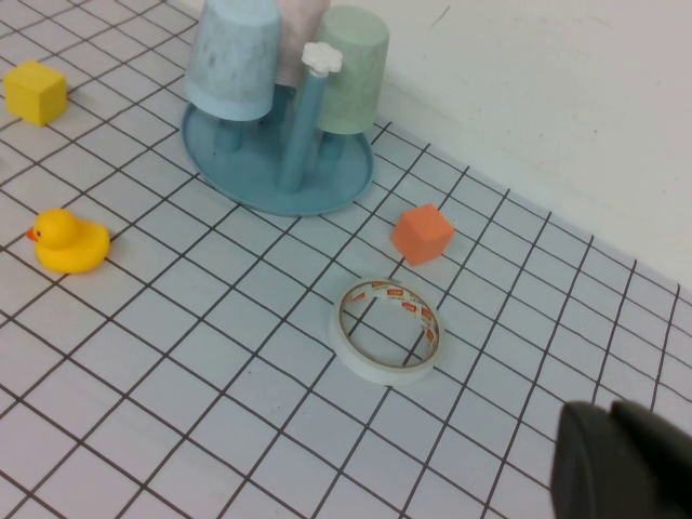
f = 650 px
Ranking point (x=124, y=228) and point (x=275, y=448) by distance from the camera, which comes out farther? Comparing point (x=275, y=448) and point (x=124, y=228), the more distant object is point (x=124, y=228).
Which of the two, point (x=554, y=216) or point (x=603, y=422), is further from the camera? Out of point (x=554, y=216) and point (x=603, y=422), the one further from the camera is point (x=554, y=216).
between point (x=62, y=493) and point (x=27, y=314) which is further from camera Checking point (x=62, y=493) against point (x=27, y=314), the farther from the camera turns out to be point (x=27, y=314).
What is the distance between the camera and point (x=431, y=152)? Point (x=431, y=152) lies at roughly 70.4 cm from the camera.
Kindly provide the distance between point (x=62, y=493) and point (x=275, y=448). The distance separating point (x=62, y=493) and point (x=275, y=448) is roughly 13.2 cm.
